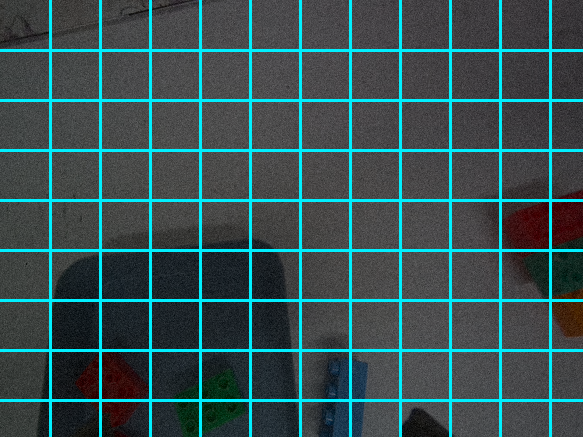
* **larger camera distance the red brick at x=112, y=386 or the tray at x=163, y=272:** The tray
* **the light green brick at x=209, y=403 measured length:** 4.9 centimeters
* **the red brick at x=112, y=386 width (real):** 5.0 centimeters
